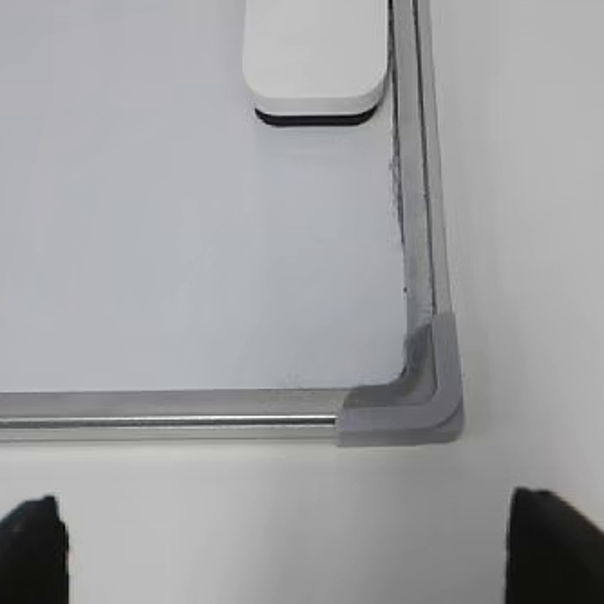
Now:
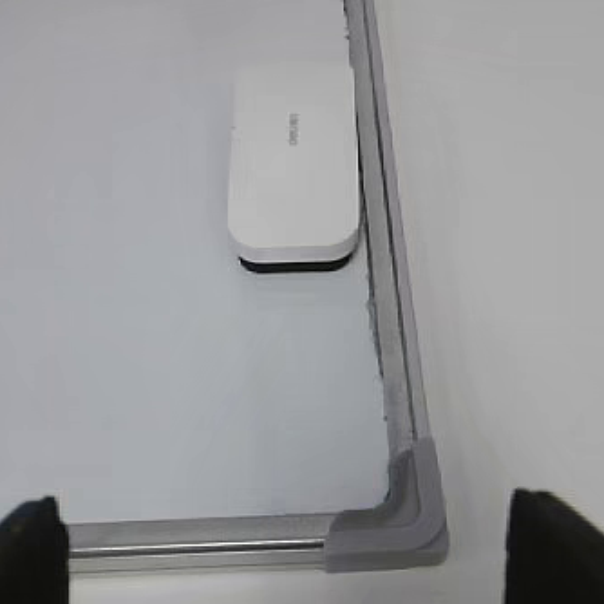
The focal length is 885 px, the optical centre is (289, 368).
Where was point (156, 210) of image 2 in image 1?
[165, 53]
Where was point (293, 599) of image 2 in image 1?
[303, 473]
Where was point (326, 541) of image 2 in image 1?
[338, 418]
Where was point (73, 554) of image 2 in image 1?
[79, 422]
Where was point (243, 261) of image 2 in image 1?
[258, 113]
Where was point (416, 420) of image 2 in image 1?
[437, 292]
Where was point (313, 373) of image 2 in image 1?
[330, 238]
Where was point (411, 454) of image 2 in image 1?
[429, 329]
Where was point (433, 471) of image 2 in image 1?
[452, 346]
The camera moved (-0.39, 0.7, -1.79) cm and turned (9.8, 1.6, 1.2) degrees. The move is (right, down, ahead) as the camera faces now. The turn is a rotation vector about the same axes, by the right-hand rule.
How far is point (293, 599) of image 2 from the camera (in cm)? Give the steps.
Same point in image 1: (303, 473)
Lens distortion: small
Without the rotation = (303, 473) rotated by (-9.8, -1.6, -1.2) degrees = (282, 631)
Disparity in y = 631 - 599 = 32 px
Pixels from centre = 631 - 368 = 263 px
Depth = (focal length * move down - pixels from centre * move ahead) / disparity = (885 * 0.7 - 263 * (-1.79)) / 32 = (619.5 - (-470.77)) / 32 = 1090.27 / 32 = 34.1 cm
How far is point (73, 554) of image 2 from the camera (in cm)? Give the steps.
Same point in image 1: (79, 422)
Lens distortion: small
Without the rotation = (79, 422) rotated by (-9.8, -1.6, -1.2) degrees = (50, 583)
Disparity in y = 583 - 554 = 29 px
Pixels from centre = 583 - 368 = 215 px
Depth = (focal length * move down - pixels from centre * move ahead) / disparity = (885 * 0.7 - 215 * (-1.79)) / 29 = (619.5 - (-384.85)) / 29 = 1004.35 / 29 = 34.6 cm
